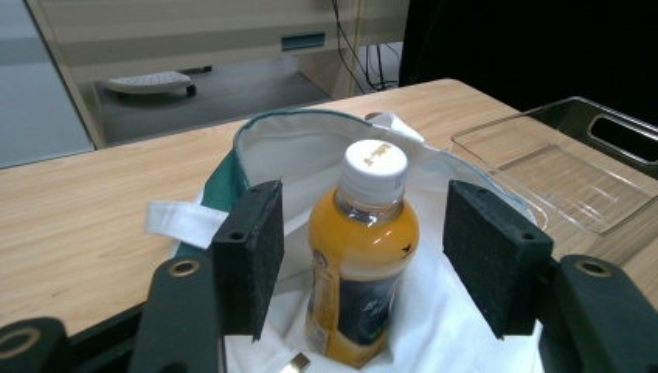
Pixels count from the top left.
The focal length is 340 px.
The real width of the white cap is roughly 3cm.
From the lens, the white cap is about 15cm away.
